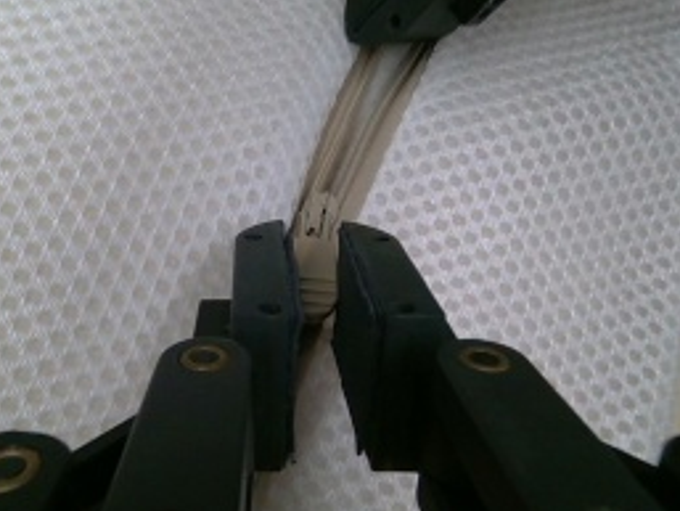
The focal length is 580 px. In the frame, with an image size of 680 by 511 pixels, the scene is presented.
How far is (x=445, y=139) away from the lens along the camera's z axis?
135 millimetres

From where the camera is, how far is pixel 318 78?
0.132 meters

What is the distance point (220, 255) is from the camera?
0.379 ft

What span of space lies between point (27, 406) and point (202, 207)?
0.051 metres

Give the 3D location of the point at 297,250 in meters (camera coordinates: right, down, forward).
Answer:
(-0.008, -0.001, 0.104)

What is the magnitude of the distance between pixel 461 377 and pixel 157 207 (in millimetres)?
73

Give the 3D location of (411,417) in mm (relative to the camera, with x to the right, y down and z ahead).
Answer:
(10, 22, 80)

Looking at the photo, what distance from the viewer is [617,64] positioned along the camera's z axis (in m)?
0.154

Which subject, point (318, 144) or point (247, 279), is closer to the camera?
point (247, 279)

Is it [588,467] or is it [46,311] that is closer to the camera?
[588,467]

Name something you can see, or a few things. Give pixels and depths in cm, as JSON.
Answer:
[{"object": "beige zipper", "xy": [361, 141], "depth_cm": 12.9}, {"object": "zipper slider", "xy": [318, 255], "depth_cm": 10.5}]

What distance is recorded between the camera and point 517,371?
0.235ft

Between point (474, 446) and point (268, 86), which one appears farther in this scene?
point (268, 86)

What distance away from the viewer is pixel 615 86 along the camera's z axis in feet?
0.498

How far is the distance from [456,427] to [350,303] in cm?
2.9

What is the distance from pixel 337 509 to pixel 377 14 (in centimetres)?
9.9

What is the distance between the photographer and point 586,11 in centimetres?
15.7

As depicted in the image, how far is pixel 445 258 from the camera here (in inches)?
5.01
